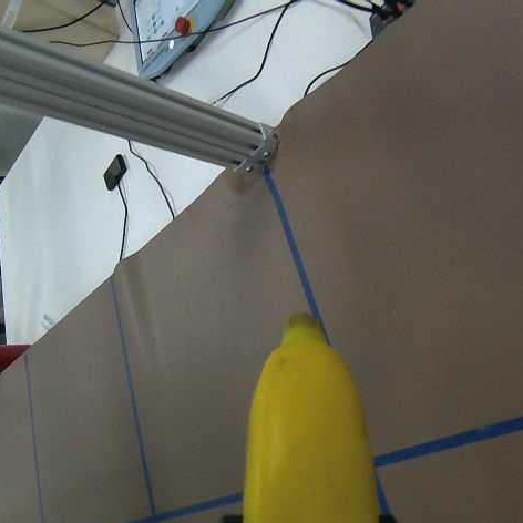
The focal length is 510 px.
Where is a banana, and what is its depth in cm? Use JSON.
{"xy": [310, 481], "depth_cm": 12.7}
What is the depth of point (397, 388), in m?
0.489
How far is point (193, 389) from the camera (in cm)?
70.6
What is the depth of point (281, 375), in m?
0.149
